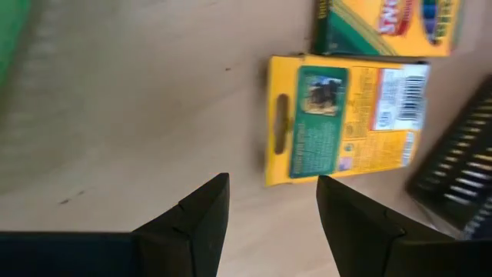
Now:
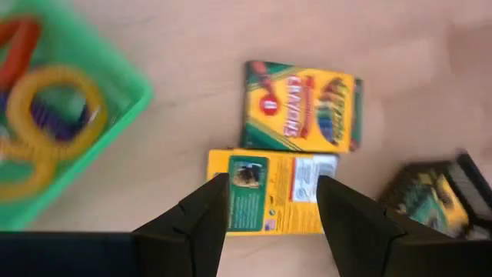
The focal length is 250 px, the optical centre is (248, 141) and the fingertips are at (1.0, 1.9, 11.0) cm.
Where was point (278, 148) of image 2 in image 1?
[368, 52]
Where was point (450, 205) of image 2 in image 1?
out of view
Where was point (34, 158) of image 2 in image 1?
out of view
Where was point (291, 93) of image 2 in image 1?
out of view
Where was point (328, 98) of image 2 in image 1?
out of view
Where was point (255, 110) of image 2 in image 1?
out of view
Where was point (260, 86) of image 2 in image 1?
out of view
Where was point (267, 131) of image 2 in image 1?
[357, 26]
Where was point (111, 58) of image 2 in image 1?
out of view
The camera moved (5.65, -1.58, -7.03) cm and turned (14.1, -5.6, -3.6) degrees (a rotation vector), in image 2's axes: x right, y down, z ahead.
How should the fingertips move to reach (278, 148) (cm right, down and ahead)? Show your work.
In image 1: (368, 52)
Lens distortion: small
Without the rotation = (368, 52) rotated by (-14.1, 5.6, 3.6) degrees = (396, 122)
Shift in x = 396 − 278 = 118 px
Pixels from centre = 396 − 248 = 148 px
Depth = (focal length × move right − pixels from centre × move ahead) ÷ shift = (250 × 5.65 − 148 × (-7.03)) ÷ 118 = (1412.5 − (-1040.44)) ÷ 118 = 2452.94 ÷ 118 = 20.8 cm
Right of the camera = (x − centre x) × depth ÷ focal length = (278 − 248) × 20.8 ÷ 250 = 2.5 cm
Down from the camera = (y − centre y) × depth ÷ focal length = (148 − 141) × 20.8 ÷ 250 = 0.6 cm
From the fingertips = (right, down, depth) − fingertips = (2.5, 0.6, 20.8) − (1.0, 1.9, 11.0) = (1.5, -1.3, 9.8) cm
Between the fingers? no
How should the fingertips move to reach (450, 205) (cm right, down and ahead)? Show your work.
In image 1: out of view, so can't triangulate
Depth by eye ≈ 26.8 cm
Right of the camera ≈ 22.1 cm
Down from the camera ≈ 6.9 cm
From the fingertips = (right, down, depth) − fingertips = (22.1, 6.9, 26.8) − (1.0, 1.9, 11.0) = (21.1, 5.0, 15.8) cm
Between the fingers? no
